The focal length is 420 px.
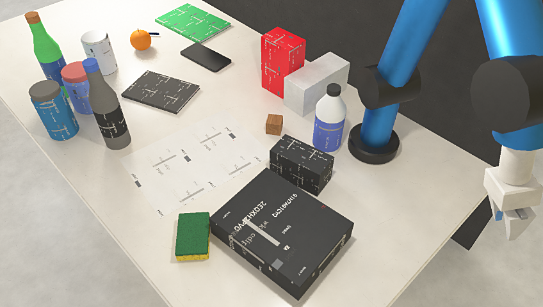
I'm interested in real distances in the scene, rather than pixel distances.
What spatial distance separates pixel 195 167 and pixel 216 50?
0.478m

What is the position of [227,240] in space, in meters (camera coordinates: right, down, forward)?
(-0.085, 0.169, 0.822)

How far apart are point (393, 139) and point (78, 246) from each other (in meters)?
1.176

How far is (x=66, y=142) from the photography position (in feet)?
3.389

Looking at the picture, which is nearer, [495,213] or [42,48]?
[495,213]

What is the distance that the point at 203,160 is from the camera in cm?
99.5

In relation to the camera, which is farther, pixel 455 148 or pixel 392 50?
pixel 455 148

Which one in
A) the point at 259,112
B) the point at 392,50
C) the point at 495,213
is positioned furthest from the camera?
the point at 259,112

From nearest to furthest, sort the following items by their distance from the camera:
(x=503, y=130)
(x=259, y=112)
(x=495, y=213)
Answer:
(x=503, y=130)
(x=495, y=213)
(x=259, y=112)

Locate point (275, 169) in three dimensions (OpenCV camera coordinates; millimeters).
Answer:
(9, 37, 949)

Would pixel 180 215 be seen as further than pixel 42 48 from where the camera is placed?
No

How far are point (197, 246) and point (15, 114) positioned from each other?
0.664 meters

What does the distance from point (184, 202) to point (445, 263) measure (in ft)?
3.354

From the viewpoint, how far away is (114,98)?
93.0 cm

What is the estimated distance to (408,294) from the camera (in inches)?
55.40

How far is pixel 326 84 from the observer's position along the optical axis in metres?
1.089

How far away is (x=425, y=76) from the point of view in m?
1.274

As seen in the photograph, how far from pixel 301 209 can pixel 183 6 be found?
3.178 feet

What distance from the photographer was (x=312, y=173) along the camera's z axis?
87.8 centimetres

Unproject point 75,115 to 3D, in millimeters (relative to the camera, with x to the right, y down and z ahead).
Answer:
(-508, -99, 1102)

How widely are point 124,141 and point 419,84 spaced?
0.677 meters

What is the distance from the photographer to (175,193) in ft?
3.043

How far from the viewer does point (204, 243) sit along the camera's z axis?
813 mm
